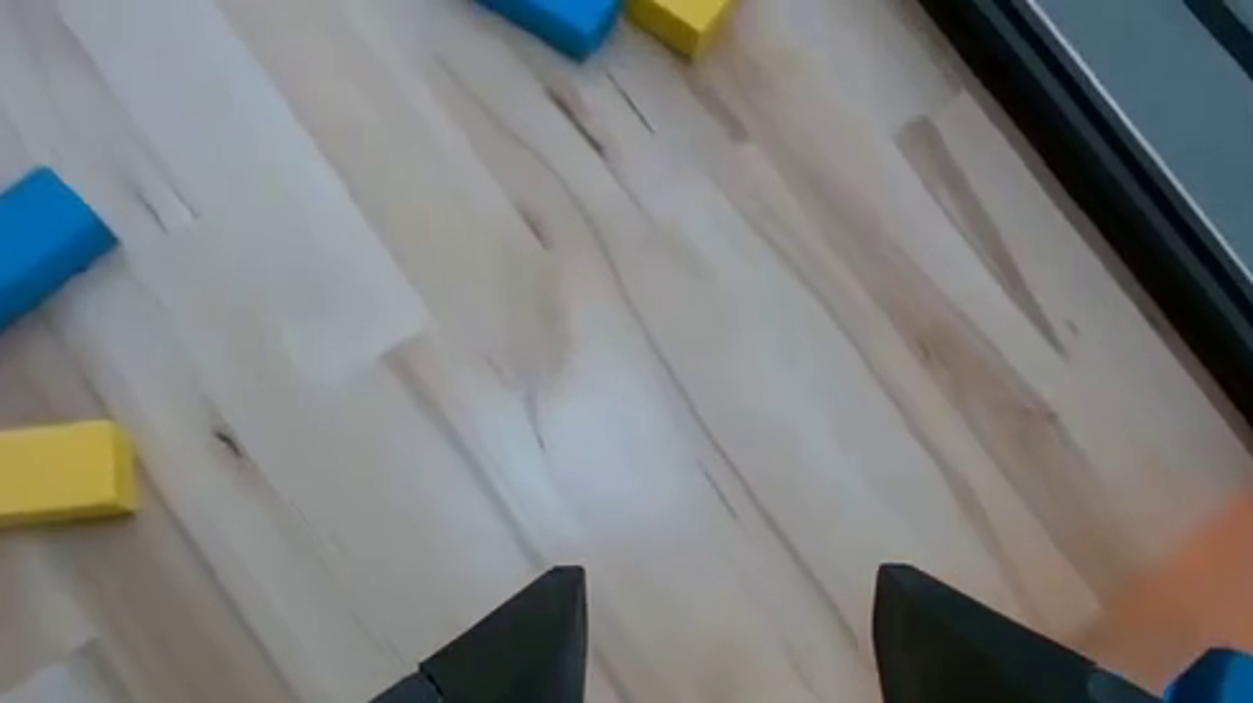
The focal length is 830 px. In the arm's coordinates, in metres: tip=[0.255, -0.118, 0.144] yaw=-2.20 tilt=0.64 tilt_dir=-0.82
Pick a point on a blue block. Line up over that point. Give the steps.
Blue block: at (1238, 694)
Spot straight below the gripper: (614, 650)
Gap right in the image ≈ 0.184 m
Gap up in the image ≈ -0.013 m
Image right, in the arm's axes = (cos(yaw), sin(yaw)) = (cos(-2.20), sin(-2.20)) = (-0.589, -0.808)
Image up, in the arm's axes = (-sin(yaw), cos(yaw)) = (0.808, -0.589)
Move = gap right · image right + gap up · image up = 0.184 · (-0.589, -0.808) + (-0.013) · (0.808, -0.589) = (-0.119, -0.141) m
Goal = tip + move = (0.255, -0.118) + (-0.119, -0.141) = (0.136, -0.259) m
Distance to move = √((-0.119)² + (-0.141)²) = 0.185 m
Lined up before moving (within 0.02 m)? 0.185 ≥ 0.02, so no
